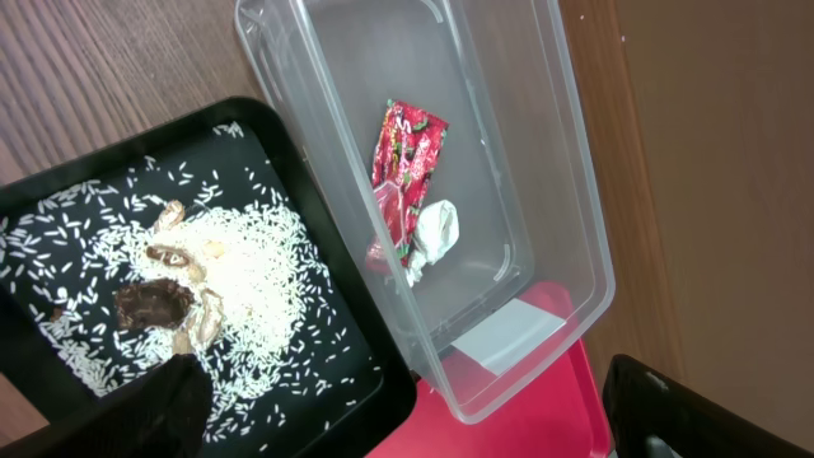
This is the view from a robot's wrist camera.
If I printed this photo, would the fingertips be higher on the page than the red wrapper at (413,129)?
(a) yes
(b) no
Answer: (b)
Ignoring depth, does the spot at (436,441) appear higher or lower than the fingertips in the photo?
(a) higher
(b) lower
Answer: (b)
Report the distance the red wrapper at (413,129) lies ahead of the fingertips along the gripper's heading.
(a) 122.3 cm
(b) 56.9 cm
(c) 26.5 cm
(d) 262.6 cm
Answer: (c)
